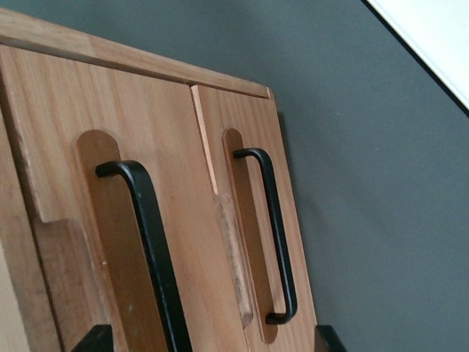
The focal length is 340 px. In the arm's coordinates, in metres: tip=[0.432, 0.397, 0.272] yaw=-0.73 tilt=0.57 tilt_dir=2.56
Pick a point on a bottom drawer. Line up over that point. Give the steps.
Bottom drawer: at (245, 115)
Going straight down, the gripper lands at: (360, 212)
Error right in the picture ≈ -0.099 m
Error up in the picture ≈ 0.110 m
Picture right, in the arm's axes = (cos(yaw), sin(yaw)) = (cos(-0.73), sin(-0.73)) = (0.745, -0.667)
Picture up, in the arm's axes = (-sin(yaw), cos(yaw)) = (0.667, 0.745)
Move = error right · picture right + error up · picture up = -0.099 · (0.745, -0.667) + 0.110 · (0.667, 0.745) = (0.000, 0.148) m
New position = tip + move = (0.432, 0.397) + (0.000, 0.148) = (0.432, 0.545) m
Distance to move = √(0.000² + 0.148²) = 0.148 m
Lined up to begin with (within 0.02 m)? 0.148 ≥ 0.02, so no
